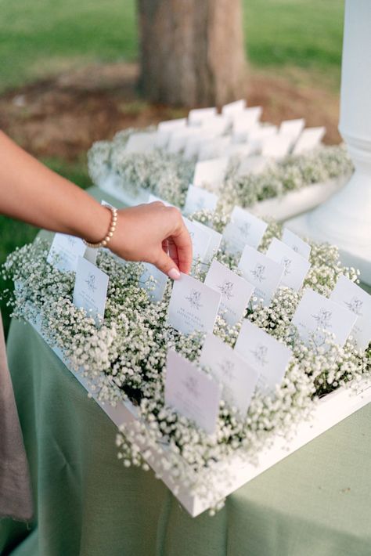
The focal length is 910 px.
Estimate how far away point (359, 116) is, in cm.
152.2
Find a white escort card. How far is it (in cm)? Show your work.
Position in the image: (230, 372)
Edges: (207, 335), (249, 406)
Size in the image = √((249 − 207)² + (406 − 335)²) = 82 px
Actual size ≈ 10.0 cm
Depth = focal length × actual size ÷ size in the image = 910 × 10.0 ÷ 82 = 111.0 cm
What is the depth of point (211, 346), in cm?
113.1
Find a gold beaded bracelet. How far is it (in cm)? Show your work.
Position in the image: (109, 230)
Edges: (95, 248), (117, 209)
Size in the image = √((117 − 95)² + (248 − 209)²) = 45 px
Actual size ≈ 5.7 cm
Depth = focal length × actual size ÷ size in the image = 910 × 5.7 ÷ 45 = 115.3 cm
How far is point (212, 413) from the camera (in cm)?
107.1
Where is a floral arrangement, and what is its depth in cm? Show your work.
Position in the image: (233, 188)
Edges: (90, 169), (348, 174)
Size in the image = √((348 − 90)² + (174 − 169)²) = 258 px
Actual size ≈ 55.3 cm
Depth = focal length × actual size ÷ size in the image = 910 × 55.3 ÷ 258 = 195.1 cm
